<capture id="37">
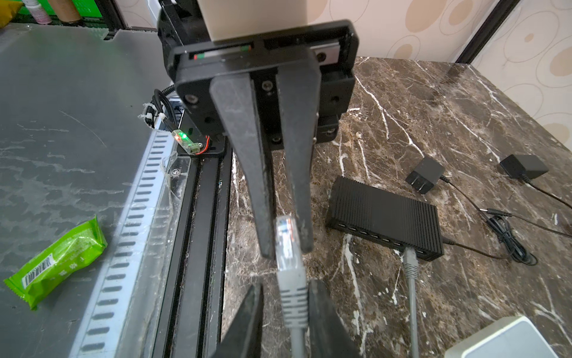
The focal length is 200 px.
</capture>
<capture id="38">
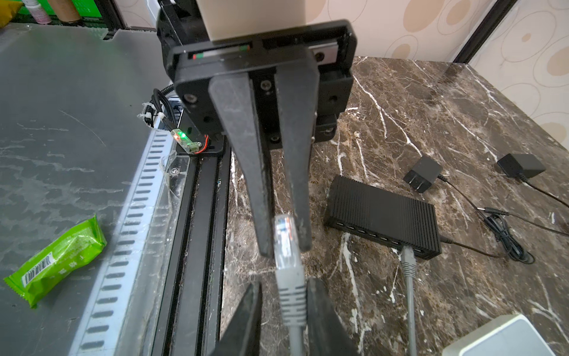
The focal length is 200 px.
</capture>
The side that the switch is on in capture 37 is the right.
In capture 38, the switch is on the right.
